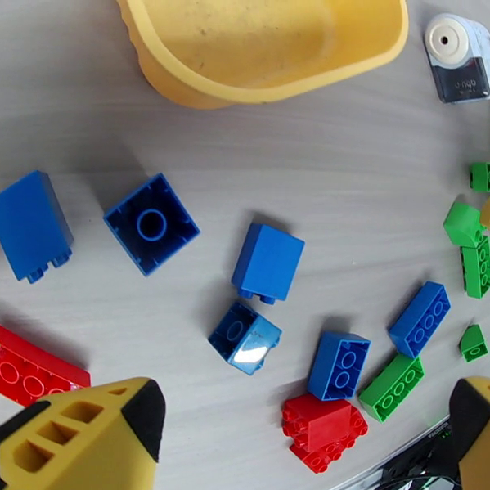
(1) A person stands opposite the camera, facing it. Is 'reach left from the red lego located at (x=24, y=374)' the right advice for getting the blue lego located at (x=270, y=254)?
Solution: yes
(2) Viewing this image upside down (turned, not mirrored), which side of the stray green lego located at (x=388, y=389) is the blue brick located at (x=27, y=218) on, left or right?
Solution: right
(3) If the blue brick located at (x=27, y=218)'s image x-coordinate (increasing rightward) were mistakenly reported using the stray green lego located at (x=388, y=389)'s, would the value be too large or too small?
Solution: too large
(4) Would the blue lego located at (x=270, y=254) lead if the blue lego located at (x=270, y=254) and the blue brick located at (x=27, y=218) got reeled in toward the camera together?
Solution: no
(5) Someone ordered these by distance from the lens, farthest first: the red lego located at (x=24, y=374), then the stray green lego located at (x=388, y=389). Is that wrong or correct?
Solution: wrong
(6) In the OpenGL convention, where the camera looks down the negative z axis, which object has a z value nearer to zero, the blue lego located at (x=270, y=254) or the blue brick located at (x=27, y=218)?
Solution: the blue brick
